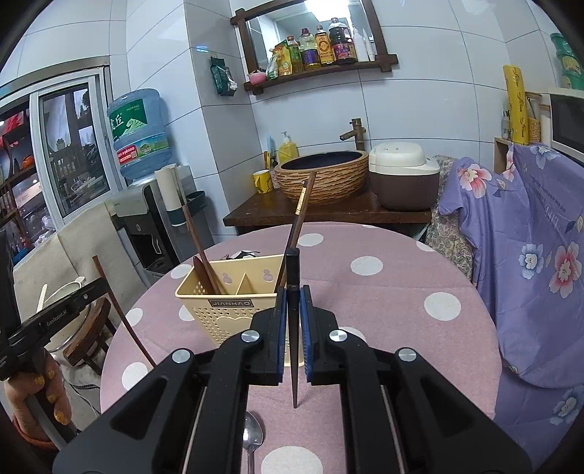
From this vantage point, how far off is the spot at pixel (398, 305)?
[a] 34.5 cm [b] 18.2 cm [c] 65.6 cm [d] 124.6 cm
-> a
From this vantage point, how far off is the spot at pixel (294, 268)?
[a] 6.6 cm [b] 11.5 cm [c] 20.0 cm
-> b
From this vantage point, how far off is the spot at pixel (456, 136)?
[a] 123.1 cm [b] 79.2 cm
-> b
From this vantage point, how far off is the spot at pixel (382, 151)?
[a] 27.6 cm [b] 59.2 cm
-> b
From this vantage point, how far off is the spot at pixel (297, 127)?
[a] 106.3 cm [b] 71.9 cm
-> a
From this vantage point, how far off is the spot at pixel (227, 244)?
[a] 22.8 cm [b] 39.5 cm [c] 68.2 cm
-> c
